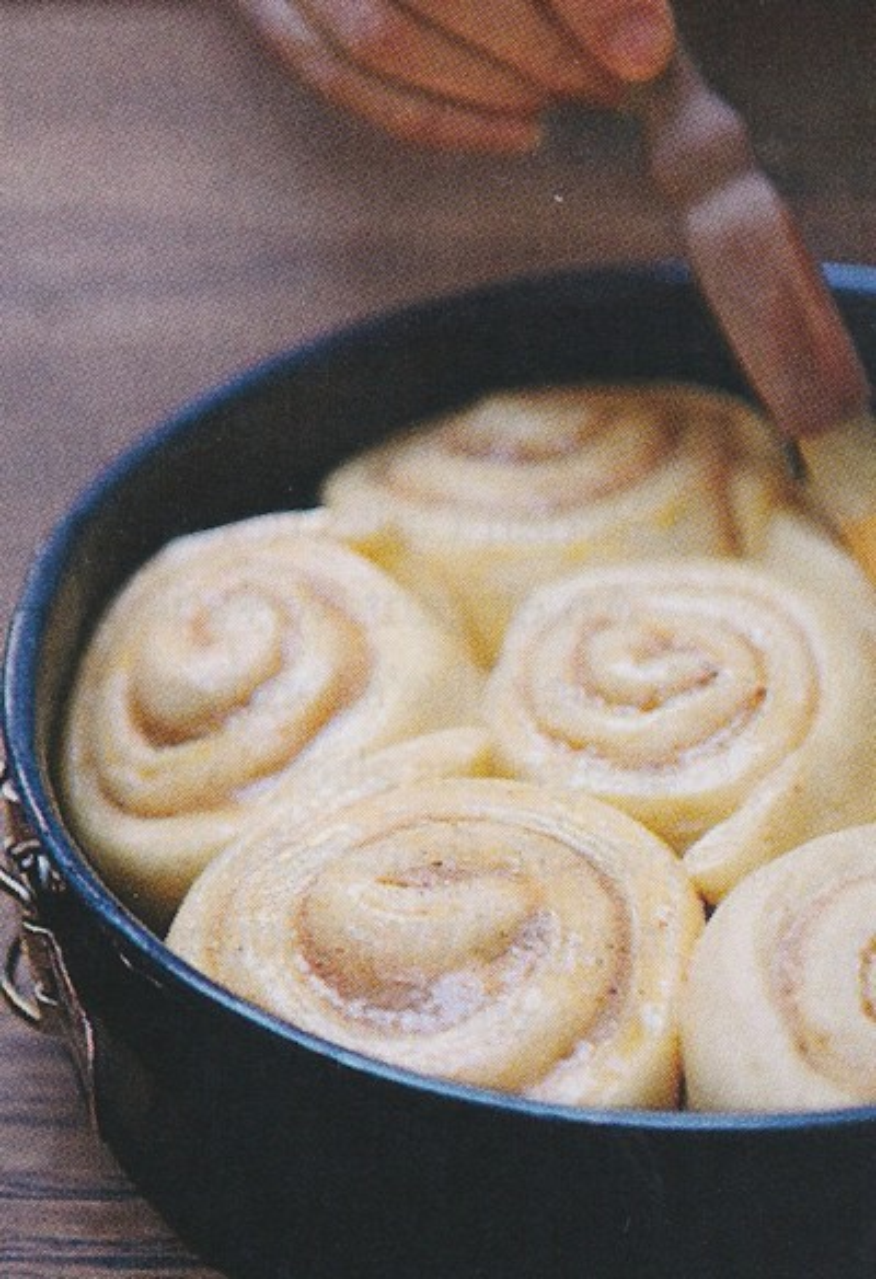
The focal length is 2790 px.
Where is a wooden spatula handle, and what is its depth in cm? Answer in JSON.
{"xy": [752, 255], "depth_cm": 56.4}
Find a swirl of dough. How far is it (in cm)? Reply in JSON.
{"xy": [463, 938], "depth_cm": 49.0}
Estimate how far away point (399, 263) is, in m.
0.754
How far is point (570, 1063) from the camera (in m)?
0.476
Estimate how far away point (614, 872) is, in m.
0.509
